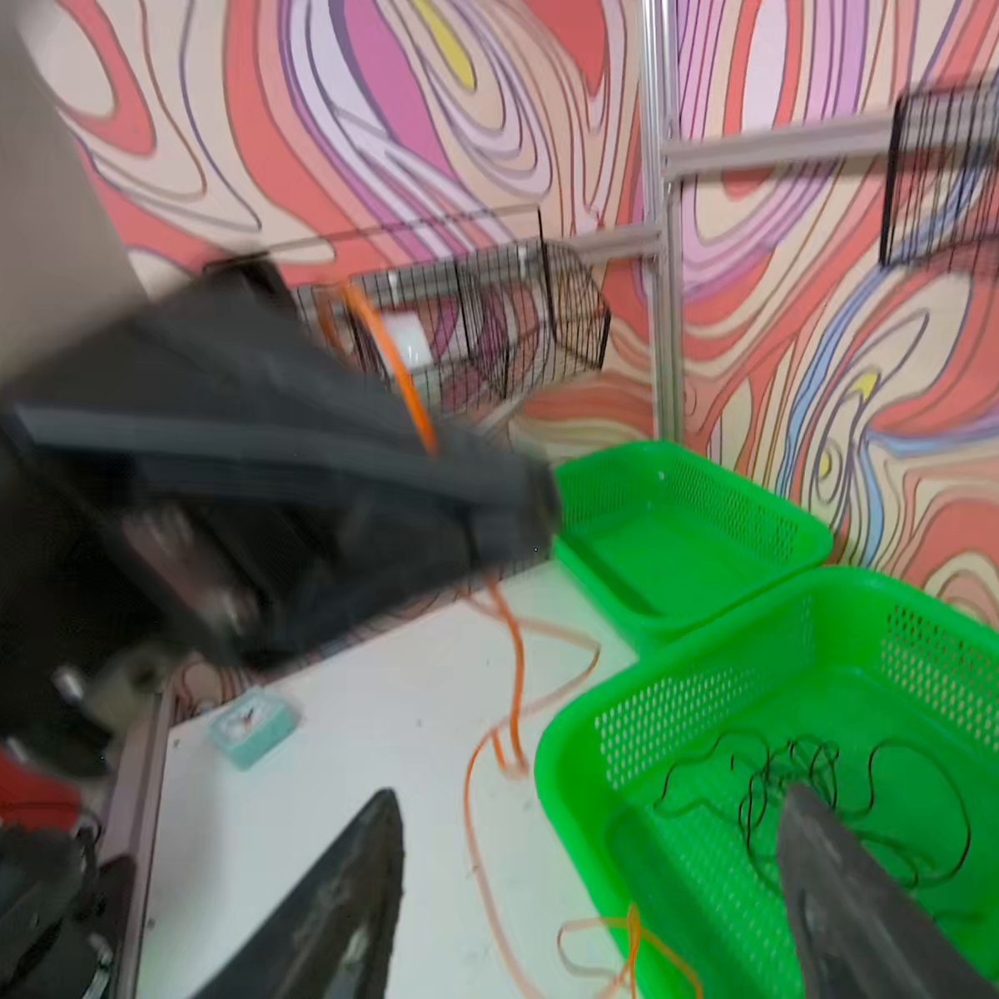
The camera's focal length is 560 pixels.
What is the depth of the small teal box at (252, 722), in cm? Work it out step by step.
Actual size ≈ 6.6 cm
Edge pixels: (234, 700), (274, 749)
Size in pixels = √((274 − 234)² + (749 − 700)²) = 63 px
Depth = focal length × actual size ÷ size in pixels = 560 × 6.6 ÷ 63 = 58.7 cm
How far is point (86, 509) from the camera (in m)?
0.09
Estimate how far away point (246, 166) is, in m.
0.53
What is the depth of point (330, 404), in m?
0.09
